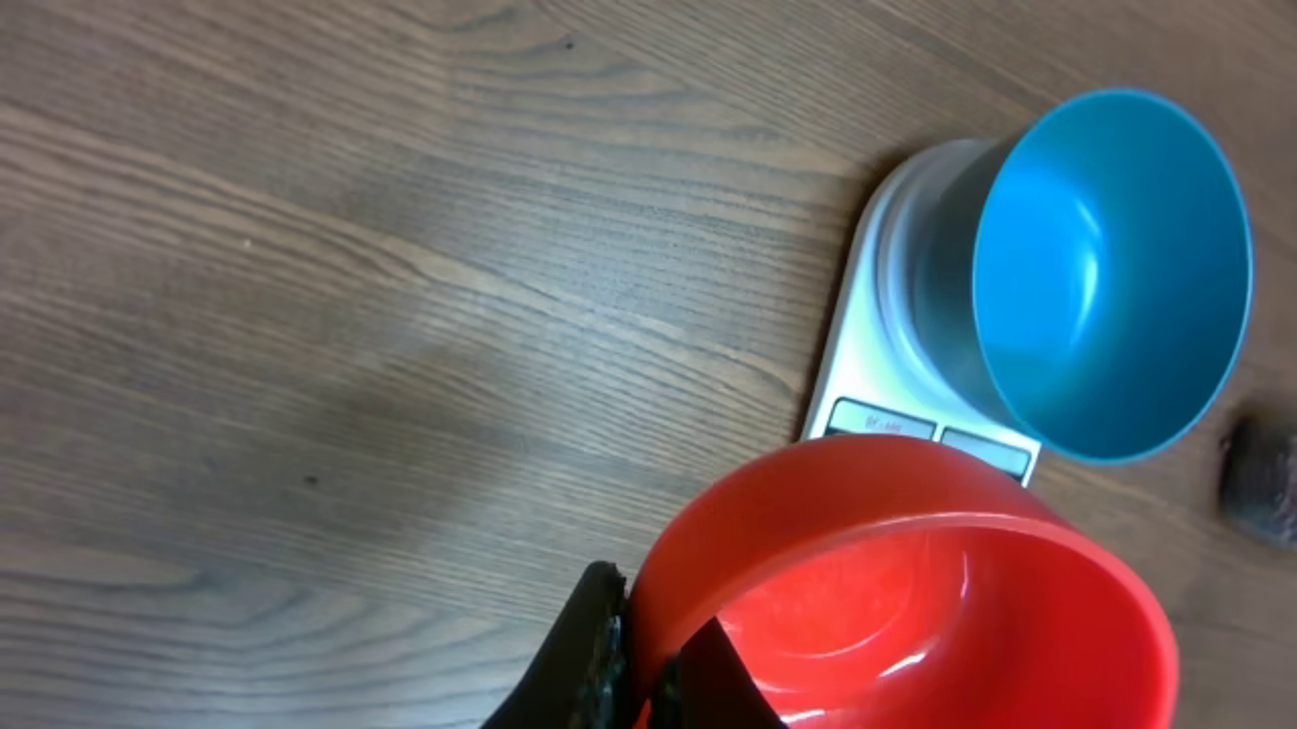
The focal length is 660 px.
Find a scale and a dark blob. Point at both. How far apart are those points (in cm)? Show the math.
Scale: at (880, 304), depth ≈ 34.6 cm
Dark blob: at (1263, 482), depth ≈ 43.8 cm
Difference in the image plane ≈ 31.1 cm
Depth difference = 43.8 - 34.6 = 9.2 cm
Total distance = √(difference in the image plane² + depth difference²) = √(31.1² + 9.2²) = 32.4 cm
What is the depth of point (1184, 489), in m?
0.460
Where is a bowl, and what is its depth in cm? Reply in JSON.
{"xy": [1105, 274], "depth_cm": 36.1}
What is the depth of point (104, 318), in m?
0.263
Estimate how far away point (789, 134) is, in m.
0.353
